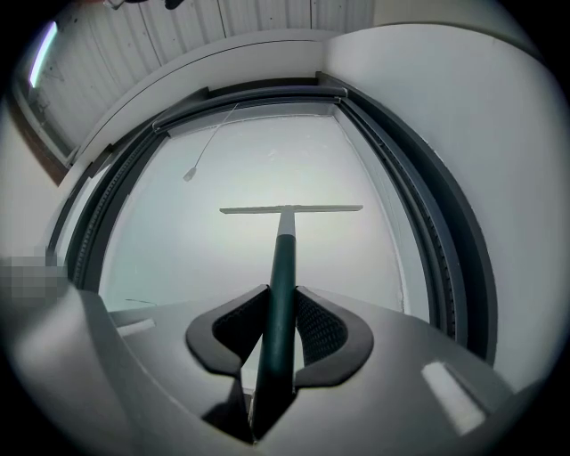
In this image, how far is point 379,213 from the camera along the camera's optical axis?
0.752 ft

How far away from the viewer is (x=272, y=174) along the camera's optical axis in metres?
0.285

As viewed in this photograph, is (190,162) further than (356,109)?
Yes

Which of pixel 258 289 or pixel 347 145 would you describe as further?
pixel 347 145

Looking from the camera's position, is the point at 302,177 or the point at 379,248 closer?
the point at 379,248

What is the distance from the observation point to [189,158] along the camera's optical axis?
351mm

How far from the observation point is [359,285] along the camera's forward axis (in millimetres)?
177

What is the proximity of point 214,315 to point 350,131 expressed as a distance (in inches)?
18.65

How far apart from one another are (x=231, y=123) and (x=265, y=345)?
2.105ft

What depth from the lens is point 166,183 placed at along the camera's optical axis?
30.5cm

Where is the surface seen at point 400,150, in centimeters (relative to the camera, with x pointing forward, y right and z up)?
(18.8, 21.6, 14.2)

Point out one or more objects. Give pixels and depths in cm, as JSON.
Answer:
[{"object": "dark green handle", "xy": [281, 286], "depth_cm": 10.1}]

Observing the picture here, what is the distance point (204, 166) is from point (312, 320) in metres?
0.406

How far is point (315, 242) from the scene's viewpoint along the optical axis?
21.1 centimetres

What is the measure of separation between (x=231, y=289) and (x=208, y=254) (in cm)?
7.3

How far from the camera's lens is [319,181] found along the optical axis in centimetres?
26.9

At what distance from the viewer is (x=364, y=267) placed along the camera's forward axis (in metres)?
0.189

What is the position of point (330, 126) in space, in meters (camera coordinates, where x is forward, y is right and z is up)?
(0.381, 0.151, 0.331)
